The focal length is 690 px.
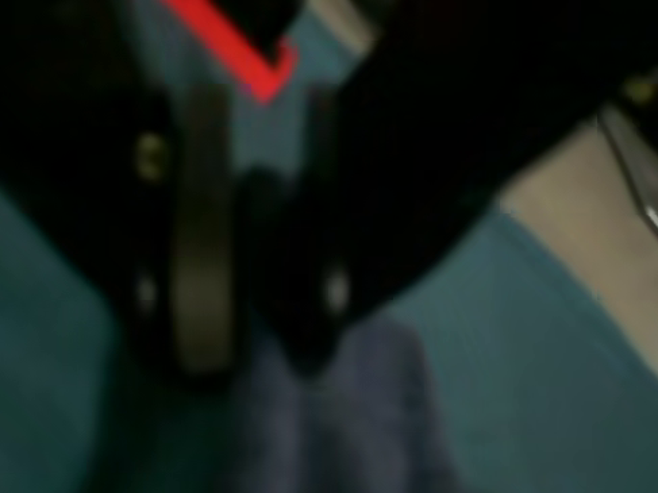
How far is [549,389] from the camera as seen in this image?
268 mm

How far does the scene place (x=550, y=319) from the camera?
31.0 centimetres

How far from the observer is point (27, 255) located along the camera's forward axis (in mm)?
112

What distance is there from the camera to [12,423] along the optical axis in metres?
0.095

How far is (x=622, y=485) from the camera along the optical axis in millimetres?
274

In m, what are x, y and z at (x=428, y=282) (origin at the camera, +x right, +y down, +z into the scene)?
(0.034, 0.013, 0.234)

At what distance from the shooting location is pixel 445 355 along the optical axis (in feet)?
0.710

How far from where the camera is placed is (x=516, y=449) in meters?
0.219

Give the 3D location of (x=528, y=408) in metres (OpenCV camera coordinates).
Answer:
(0.067, 0.055, 0.242)

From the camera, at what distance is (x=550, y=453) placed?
0.779ft

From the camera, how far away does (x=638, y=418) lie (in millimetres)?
332

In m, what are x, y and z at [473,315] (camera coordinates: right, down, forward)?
(0.052, 0.025, 0.251)
